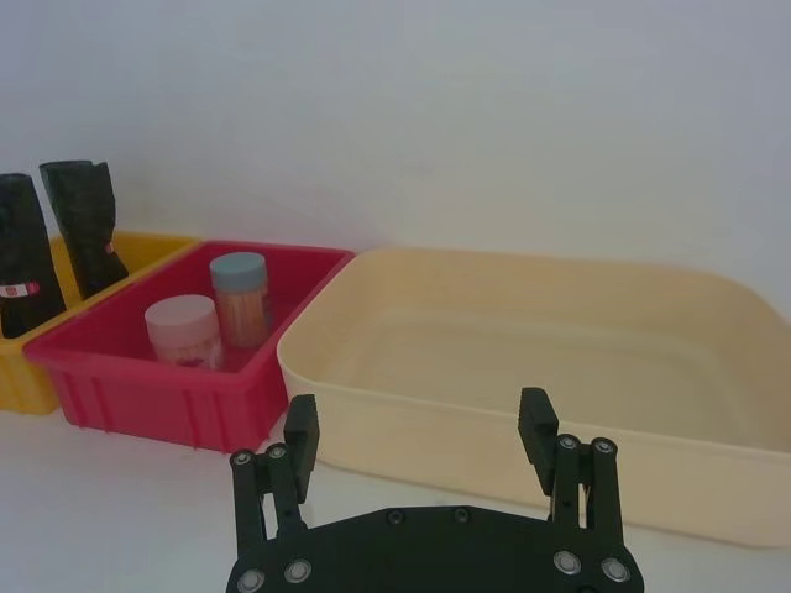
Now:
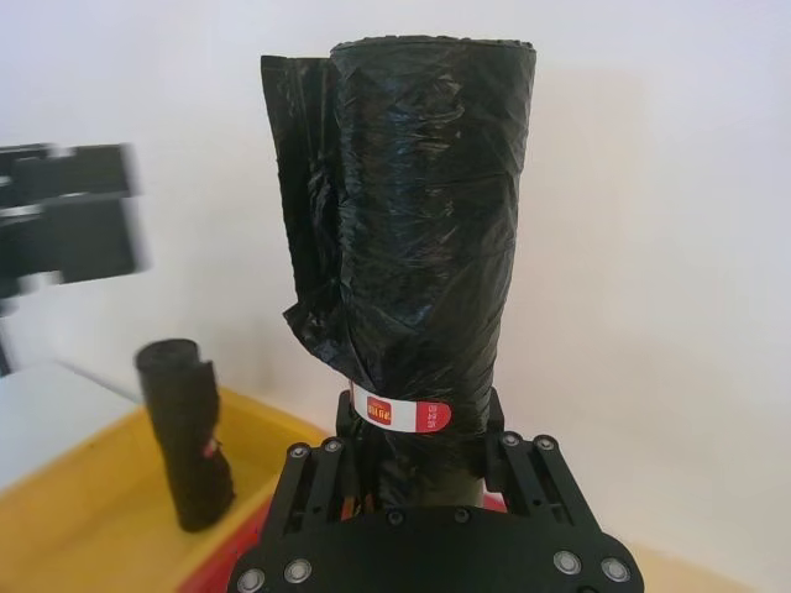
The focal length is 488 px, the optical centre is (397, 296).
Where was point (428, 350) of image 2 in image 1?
moved
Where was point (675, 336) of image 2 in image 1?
[403, 83]
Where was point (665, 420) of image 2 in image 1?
[410, 143]
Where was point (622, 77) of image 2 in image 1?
out of view
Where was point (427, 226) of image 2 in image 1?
out of view
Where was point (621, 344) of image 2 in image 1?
[376, 97]
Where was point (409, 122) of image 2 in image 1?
moved
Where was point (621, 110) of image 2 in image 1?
out of view
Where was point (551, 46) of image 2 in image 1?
out of view
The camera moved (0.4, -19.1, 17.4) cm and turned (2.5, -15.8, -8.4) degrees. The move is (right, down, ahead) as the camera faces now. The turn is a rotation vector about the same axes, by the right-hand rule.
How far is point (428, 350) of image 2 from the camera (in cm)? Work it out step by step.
Match in image 1: it moved, so can't triangulate
Depth ≈ 12.8 cm
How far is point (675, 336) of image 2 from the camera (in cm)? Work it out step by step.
Match in image 1: (403, 83)
Lens distortion: small
Without the rotation = (403, 83) rotated by (-2.5, 15.8, 8.4) degrees = (571, 111)
Shift in y = 111 - 336 = -225 px
Pixels from centre = 111 - 296 = -185 px
Depth = (focal length × move down - pixels from centre × move ahead) / shift = (488 × (-19.1) - (-185) × 17.4) / (-225) = (-9320.8 - (-3219)) / (-225) = -6101.8 / (-225) = 27.1 cm
